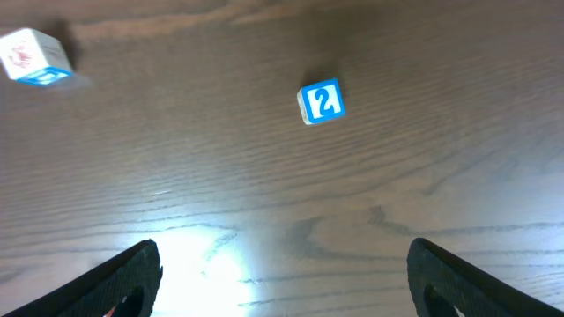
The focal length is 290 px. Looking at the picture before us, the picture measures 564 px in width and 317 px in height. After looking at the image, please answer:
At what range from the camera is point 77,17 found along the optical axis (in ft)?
0.777

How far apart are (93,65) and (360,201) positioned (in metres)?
0.262

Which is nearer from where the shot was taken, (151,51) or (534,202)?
(151,51)

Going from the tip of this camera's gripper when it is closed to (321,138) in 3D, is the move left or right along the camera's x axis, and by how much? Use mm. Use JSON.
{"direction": "right", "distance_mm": 38}

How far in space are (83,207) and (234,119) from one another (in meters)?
0.156

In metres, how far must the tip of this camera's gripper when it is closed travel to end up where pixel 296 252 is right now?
0.178

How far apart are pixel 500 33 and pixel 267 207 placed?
0.857 ft

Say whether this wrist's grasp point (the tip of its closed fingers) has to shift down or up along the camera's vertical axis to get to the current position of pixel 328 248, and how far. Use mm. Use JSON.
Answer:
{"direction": "down", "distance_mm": 50}

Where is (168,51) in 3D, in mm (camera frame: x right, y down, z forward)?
(-94, -90, 243)

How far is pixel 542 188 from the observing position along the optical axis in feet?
0.882

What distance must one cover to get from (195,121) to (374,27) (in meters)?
0.177

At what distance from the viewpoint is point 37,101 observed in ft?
0.792

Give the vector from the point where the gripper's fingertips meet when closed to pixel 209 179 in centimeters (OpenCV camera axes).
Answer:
(-6.2, -1.5, 16.0)

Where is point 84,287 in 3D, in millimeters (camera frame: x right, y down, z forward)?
(-45, 30, 65)

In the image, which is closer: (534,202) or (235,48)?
(235,48)

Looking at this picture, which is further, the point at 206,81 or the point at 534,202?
the point at 534,202

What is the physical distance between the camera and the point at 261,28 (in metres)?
0.245

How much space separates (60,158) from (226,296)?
192 mm

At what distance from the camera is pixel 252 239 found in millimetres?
261

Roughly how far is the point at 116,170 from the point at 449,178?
0.302m

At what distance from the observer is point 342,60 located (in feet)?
0.821

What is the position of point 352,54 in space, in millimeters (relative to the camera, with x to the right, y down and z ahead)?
(65, -90, 250)

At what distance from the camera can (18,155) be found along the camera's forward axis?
0.245m

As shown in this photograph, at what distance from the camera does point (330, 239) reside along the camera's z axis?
264mm

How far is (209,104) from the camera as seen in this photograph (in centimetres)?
24.8
